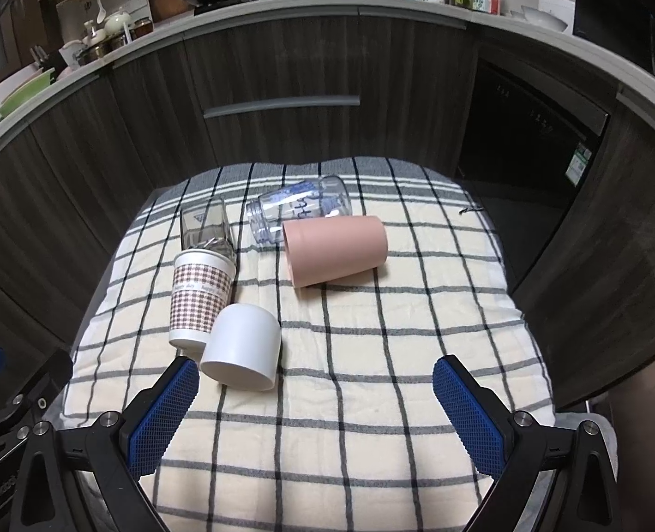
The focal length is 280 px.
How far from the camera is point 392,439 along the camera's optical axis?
0.219 meters

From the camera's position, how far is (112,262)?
36.62 inches

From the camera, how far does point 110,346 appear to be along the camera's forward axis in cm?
27.4

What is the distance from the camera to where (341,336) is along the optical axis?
290 mm

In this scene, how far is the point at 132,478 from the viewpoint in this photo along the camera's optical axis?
0.040m

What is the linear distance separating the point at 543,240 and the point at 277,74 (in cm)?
95.6

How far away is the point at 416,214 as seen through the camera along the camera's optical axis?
0.400m

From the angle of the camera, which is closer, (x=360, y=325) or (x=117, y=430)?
(x=117, y=430)

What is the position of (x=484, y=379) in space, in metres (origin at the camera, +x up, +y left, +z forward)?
(-0.116, -0.166, 0.246)

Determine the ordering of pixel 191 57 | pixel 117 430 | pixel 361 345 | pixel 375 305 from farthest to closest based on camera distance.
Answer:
pixel 191 57 > pixel 375 305 > pixel 361 345 > pixel 117 430

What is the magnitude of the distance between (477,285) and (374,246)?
0.479 feet

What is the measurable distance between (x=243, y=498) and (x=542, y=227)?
0.743m

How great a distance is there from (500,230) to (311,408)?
780 mm

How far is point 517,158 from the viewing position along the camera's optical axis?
604mm

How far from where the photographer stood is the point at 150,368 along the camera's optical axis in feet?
0.857

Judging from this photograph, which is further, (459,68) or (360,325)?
(459,68)

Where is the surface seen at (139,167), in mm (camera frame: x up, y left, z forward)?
(473, 873, 1061)

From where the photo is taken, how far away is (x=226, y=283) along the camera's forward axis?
11.41 inches

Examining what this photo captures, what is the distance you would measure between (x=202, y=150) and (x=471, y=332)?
118.2 centimetres

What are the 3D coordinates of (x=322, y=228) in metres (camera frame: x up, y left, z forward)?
(0.039, 0.005, 0.292)

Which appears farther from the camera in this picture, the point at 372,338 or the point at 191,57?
the point at 191,57

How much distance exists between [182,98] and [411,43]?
86.2 cm

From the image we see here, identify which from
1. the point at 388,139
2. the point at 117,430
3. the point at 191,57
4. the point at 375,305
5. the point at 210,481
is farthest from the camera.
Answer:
the point at 388,139
